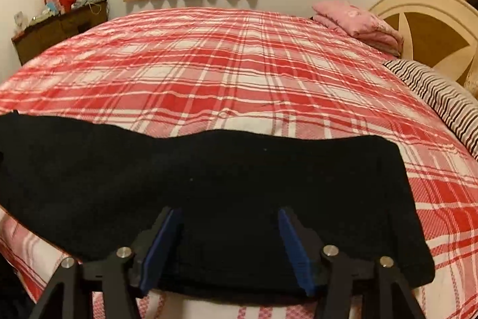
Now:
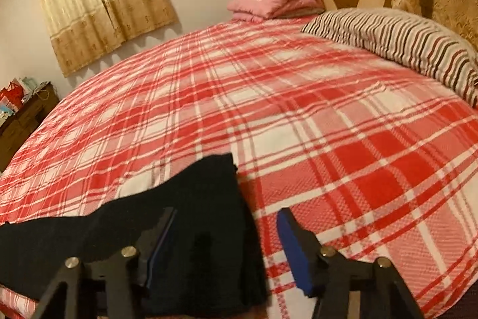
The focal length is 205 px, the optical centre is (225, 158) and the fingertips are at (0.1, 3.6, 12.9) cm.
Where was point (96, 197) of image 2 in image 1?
[168, 119]
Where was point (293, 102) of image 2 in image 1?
[398, 126]
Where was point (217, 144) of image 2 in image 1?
[344, 128]
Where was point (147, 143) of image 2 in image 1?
[246, 90]
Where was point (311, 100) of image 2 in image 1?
[409, 131]
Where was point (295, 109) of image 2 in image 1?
[399, 132]
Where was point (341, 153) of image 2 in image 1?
[438, 185]
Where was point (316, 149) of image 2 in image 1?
[422, 173]
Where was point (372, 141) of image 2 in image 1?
[453, 186]
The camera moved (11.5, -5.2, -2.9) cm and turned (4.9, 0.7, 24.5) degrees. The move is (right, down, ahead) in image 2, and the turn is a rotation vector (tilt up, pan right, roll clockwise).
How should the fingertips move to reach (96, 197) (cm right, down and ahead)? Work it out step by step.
Match in image 1: (168, 119)
Lens distortion: too large to triangulate
Estimated depth ≈ 25.6 cm
Right of the camera ≈ -19.3 cm
Down from the camera ≈ 5.7 cm
Offset = (right, down, depth) - fingertips = (-19.3, 5.7, 25.6) - (0.1, 3.6, 12.9) = (-19.4, 2.1, 12.7) cm
Between the fingers? no
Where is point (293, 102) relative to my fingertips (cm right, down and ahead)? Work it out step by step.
Match in image 1: (398, 126)
Lens distortion: too large to triangulate
Estimated depth ≈ 24.8 cm
Right of the camera ≈ 8.7 cm
Down from the camera ≈ -7.3 cm
Offset = (right, down, depth) - fingertips = (8.7, -7.3, 24.8) - (0.1, 3.6, 12.9) = (8.6, -10.9, 11.9) cm
Between the fingers? no
